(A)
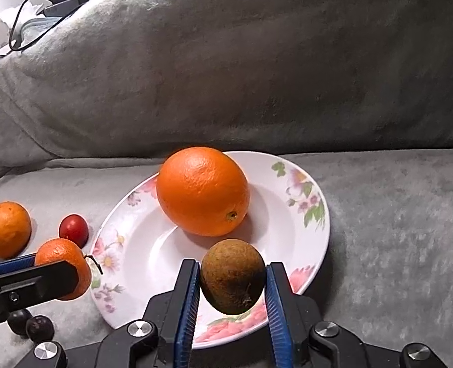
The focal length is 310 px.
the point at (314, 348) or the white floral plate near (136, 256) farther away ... the white floral plate near (136, 256)
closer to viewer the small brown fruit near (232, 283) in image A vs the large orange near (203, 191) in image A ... the small brown fruit
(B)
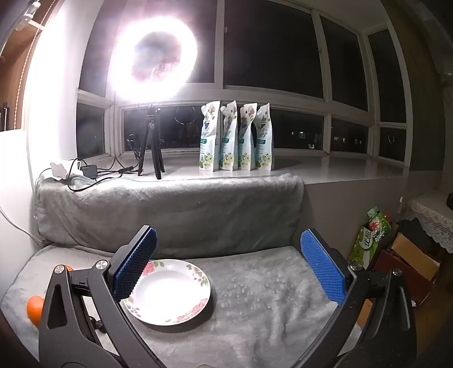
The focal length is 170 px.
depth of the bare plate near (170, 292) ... 0.292 m
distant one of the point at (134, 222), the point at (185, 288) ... the point at (134, 222)
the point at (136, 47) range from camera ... 0.365 m
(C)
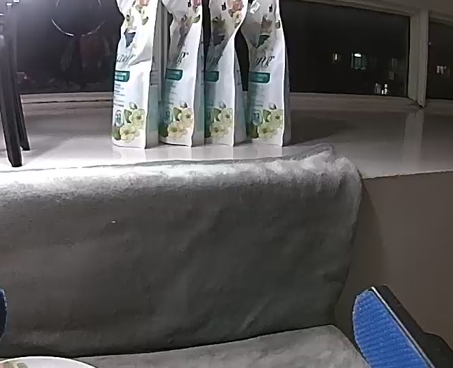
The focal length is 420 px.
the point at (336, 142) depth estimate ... 0.640 m
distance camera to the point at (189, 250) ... 0.419 m
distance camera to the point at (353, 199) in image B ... 0.483 m
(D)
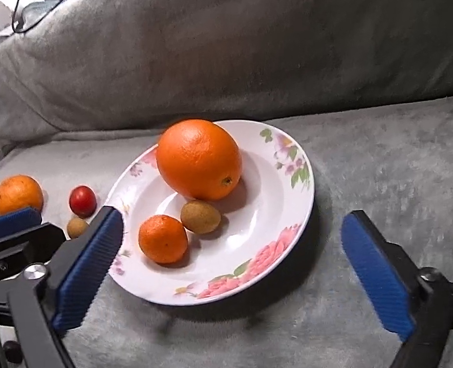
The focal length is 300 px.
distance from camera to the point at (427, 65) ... 0.226 m
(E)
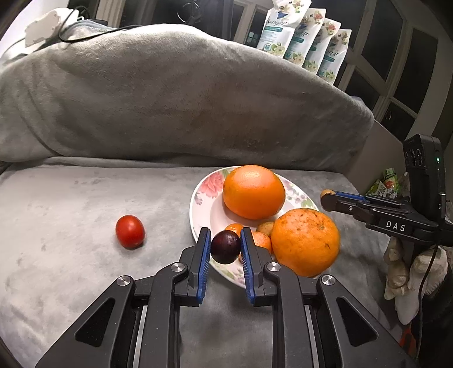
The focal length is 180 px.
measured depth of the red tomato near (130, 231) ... 0.150 m
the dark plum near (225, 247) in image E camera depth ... 0.108 m
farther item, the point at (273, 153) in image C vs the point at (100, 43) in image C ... the point at (100, 43) in image C
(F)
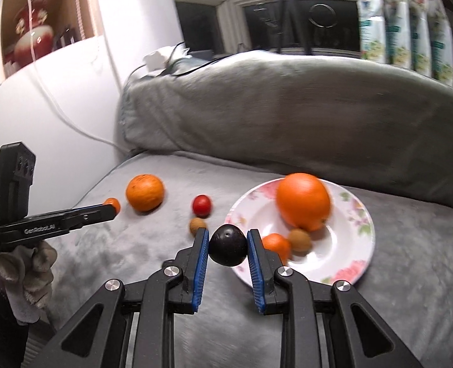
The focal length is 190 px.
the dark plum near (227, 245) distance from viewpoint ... 0.112 m
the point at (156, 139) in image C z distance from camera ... 0.570 m
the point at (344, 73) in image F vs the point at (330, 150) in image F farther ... the point at (330, 150) in image F
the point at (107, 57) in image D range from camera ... 0.293 m
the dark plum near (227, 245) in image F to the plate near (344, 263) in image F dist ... 0.144 m
